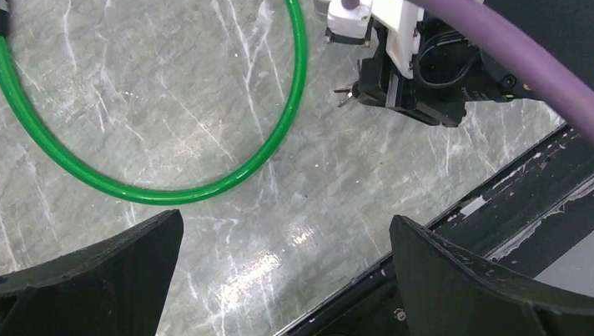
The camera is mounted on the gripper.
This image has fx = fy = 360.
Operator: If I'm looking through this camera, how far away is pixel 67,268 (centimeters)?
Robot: 8.5 cm.
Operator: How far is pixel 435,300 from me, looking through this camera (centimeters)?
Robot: 9.8 cm.
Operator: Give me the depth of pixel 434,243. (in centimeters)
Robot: 10.8 cm.
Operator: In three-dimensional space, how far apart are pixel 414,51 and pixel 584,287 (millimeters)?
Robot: 391 mm.
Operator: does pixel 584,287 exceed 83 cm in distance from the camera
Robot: No.
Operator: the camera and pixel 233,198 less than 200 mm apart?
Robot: No.
